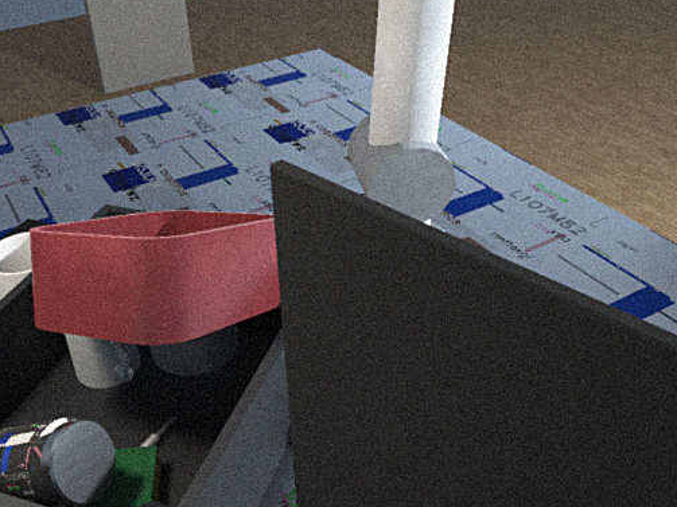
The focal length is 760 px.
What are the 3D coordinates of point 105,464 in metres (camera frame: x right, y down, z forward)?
(-0.196, 0.178, 0.644)

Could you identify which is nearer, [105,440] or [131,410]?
[105,440]

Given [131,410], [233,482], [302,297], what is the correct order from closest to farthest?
[302,297] → [233,482] → [131,410]

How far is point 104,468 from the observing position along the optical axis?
2.106ft

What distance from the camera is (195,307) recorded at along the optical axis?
0.64 m

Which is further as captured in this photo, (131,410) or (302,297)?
(131,410)

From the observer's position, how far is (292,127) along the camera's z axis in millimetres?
1353

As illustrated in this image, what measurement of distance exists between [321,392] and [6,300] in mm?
475

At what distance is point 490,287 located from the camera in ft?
0.96

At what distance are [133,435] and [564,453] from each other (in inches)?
21.95

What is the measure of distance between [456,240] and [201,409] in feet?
1.82

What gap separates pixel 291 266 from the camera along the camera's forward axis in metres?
0.38

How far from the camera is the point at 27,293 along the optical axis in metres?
0.78

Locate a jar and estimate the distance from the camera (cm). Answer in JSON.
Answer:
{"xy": [46, 463], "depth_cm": 60.1}

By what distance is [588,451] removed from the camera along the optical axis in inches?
11.59

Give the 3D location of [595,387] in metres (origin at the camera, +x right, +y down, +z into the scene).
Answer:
(0.092, 0.048, 0.278)

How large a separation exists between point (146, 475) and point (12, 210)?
0.61m

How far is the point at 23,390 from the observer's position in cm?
80.4
